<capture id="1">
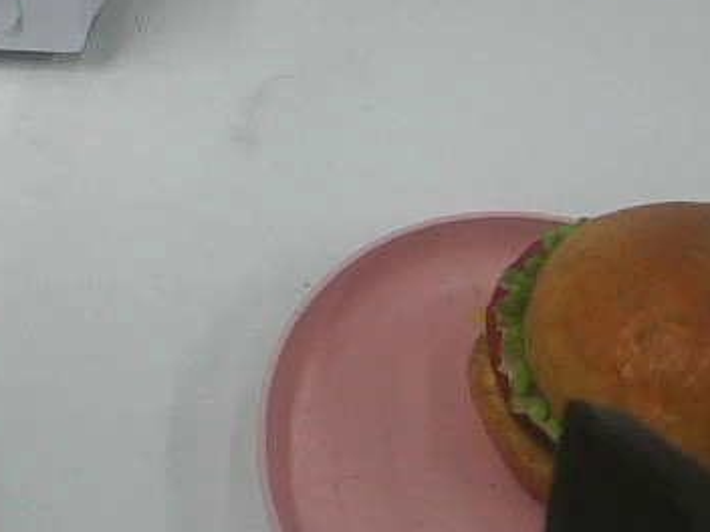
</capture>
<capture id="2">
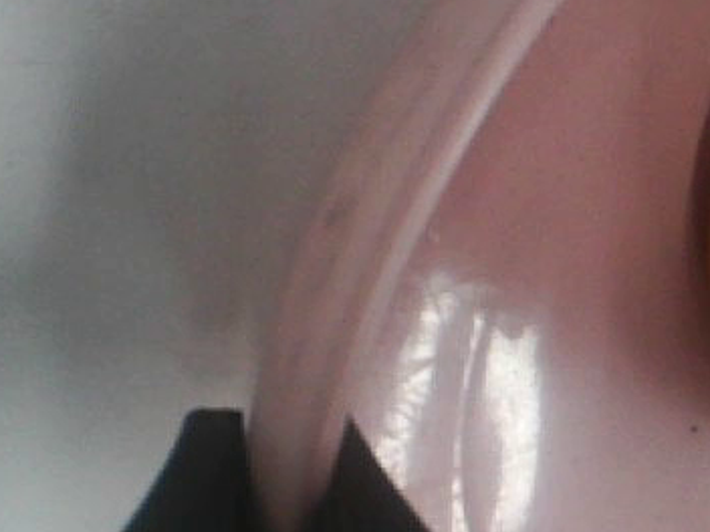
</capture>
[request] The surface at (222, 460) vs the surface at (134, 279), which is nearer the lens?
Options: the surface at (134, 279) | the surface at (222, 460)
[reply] the surface at (222, 460)
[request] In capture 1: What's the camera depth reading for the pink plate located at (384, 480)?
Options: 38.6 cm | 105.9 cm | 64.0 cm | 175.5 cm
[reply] 38.6 cm
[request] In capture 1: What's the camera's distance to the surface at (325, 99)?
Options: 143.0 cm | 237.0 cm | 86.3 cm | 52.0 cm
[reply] 52.0 cm
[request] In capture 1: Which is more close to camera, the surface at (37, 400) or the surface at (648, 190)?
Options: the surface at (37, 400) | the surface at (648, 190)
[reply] the surface at (37, 400)
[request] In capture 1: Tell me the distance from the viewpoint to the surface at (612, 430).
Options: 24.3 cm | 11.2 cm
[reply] 11.2 cm
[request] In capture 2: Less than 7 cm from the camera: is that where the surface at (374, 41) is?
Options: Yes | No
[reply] No
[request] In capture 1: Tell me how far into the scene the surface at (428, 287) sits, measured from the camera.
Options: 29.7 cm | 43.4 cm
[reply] 43.4 cm
